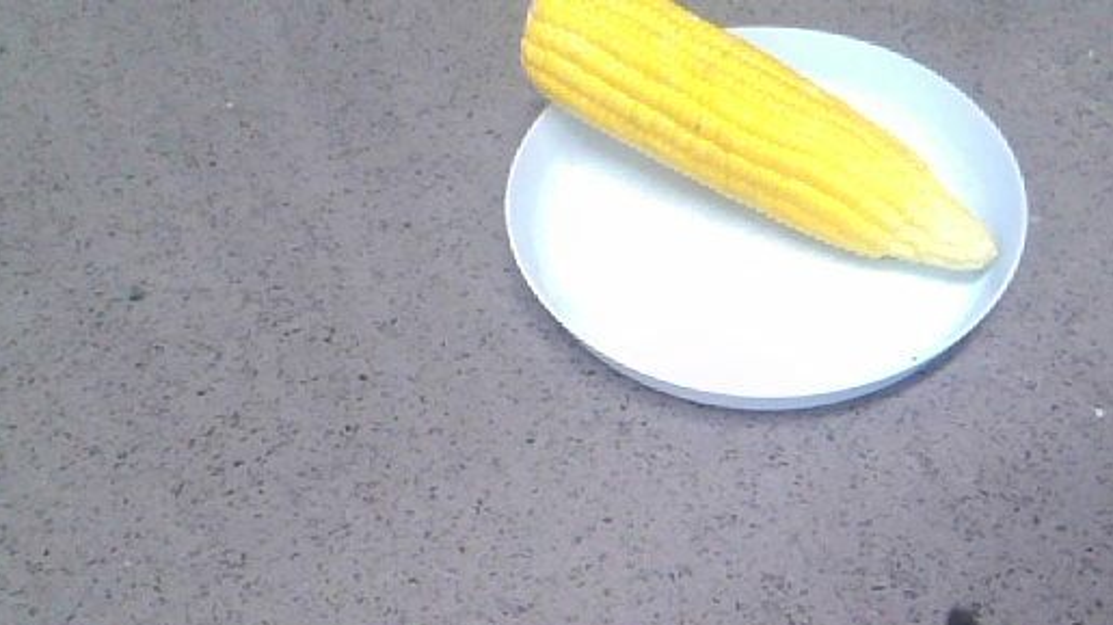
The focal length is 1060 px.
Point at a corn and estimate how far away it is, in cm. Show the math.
Position in the image: (653, 74)
Endpoints: (727, 196), (796, 71)
Size in the image = √((796 - 727)² + (196 - 71)²) = 143 px
Physical size ≈ 4.7 cm
Depth = focal length · physical size / size in the image = 1060 · 4.7 / 143 = 34.8 cm
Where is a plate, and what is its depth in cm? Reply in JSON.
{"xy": [701, 297], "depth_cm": 36.9}
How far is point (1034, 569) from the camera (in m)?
0.311
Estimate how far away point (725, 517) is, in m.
0.323
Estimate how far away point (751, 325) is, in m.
0.362
